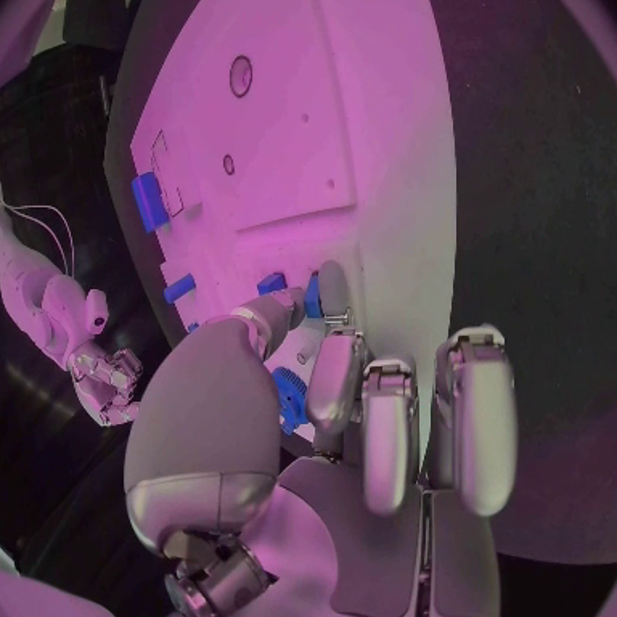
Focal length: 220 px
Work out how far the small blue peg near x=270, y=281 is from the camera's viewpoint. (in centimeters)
Maybe 15.3 cm.
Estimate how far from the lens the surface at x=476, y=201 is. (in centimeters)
Approximately 8.1 cm.
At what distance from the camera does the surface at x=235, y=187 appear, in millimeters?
That's 149 mm.
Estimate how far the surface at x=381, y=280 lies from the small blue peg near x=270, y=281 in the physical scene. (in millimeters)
It comes to 74 mm.
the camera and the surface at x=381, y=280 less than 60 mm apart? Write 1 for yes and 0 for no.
0
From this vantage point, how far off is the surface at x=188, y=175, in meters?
I'd say 0.171 m.
